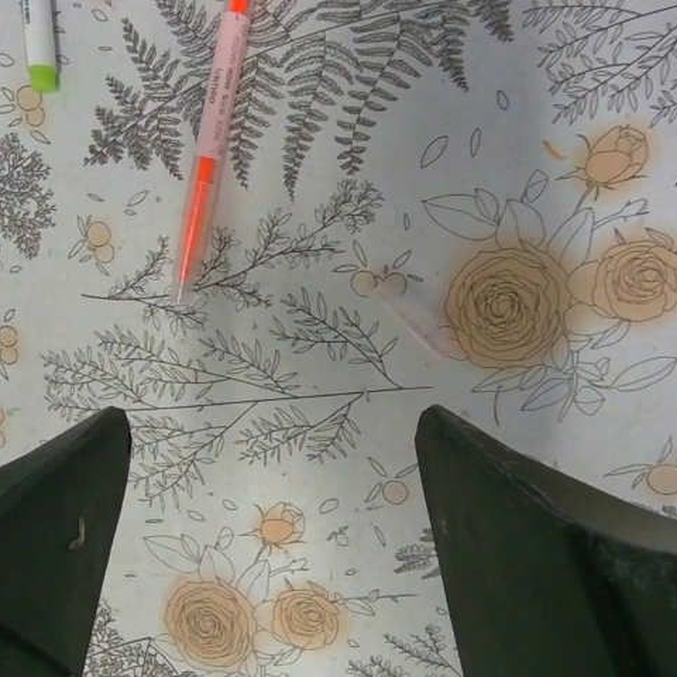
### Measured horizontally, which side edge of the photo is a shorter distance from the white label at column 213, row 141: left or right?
Left

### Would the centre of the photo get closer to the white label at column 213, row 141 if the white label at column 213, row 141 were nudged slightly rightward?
Yes

